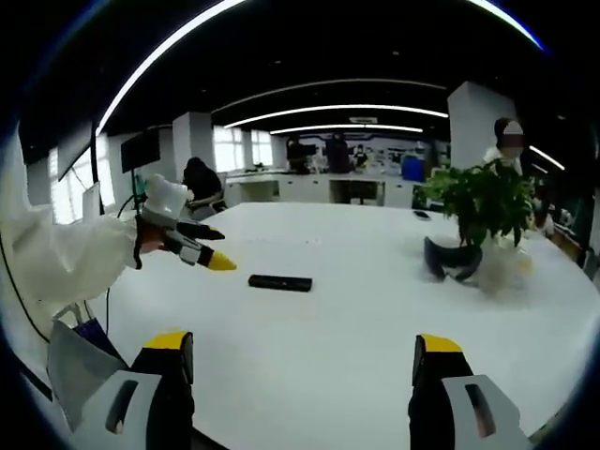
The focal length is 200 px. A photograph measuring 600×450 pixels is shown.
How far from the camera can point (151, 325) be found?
0.295 meters

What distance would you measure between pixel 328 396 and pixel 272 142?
5.254 metres

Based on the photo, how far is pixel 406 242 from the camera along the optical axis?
604 mm

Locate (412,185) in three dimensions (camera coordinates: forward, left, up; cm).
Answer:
(214.7, -139.9, 70.0)

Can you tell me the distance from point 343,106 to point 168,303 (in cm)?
434.8

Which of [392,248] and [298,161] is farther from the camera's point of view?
[298,161]

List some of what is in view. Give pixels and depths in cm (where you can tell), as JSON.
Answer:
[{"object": "remote", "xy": [279, 282], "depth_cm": 43.0}, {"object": "leafy green potted plant", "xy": [483, 202]}]

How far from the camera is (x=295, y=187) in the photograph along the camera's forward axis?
2688 mm

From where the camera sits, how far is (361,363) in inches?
9.52

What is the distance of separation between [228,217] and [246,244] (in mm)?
423

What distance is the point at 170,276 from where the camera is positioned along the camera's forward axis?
480mm

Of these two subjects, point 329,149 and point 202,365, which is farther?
point 329,149

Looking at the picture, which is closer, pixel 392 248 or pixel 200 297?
pixel 200 297

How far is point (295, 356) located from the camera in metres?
0.264

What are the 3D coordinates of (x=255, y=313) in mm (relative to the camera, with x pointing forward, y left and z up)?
(356, 89, -141)

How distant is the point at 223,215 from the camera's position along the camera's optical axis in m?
1.057

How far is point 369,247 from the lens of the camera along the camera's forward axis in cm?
58.4

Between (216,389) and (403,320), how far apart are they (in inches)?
13.06
